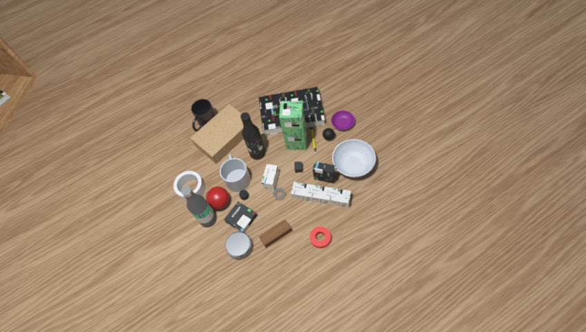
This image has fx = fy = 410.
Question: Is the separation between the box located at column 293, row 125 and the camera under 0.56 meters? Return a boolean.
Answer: False

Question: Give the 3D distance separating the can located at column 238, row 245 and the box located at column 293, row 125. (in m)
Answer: 0.43 meters

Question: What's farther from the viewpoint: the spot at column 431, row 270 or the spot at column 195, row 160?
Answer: The spot at column 195, row 160

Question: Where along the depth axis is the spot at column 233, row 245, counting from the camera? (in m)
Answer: 1.31 meters

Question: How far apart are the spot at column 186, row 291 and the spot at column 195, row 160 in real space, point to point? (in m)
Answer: 0.47 meters

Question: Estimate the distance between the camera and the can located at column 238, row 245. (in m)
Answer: 1.31 meters

